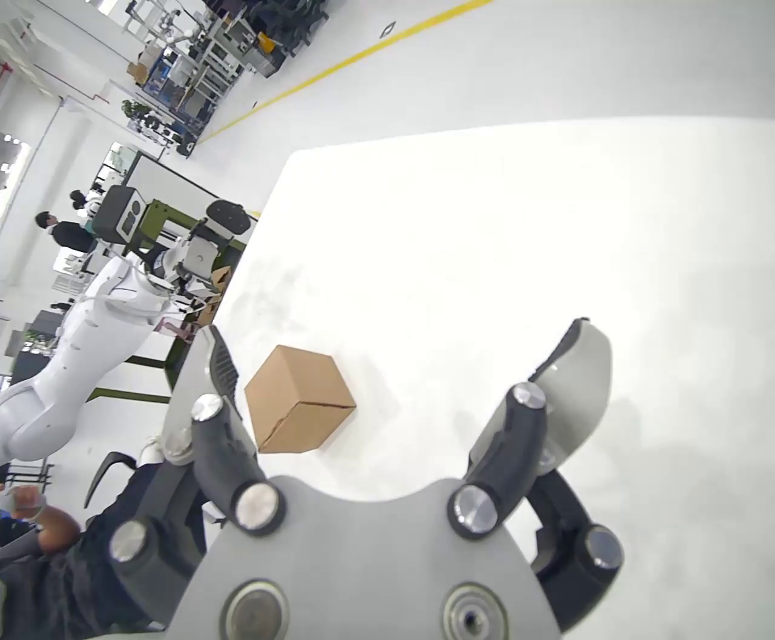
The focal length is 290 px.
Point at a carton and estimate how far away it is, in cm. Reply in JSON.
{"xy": [299, 396], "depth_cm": 27.9}
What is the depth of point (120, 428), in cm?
277.5
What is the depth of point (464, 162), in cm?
32.5
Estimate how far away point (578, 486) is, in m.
0.181
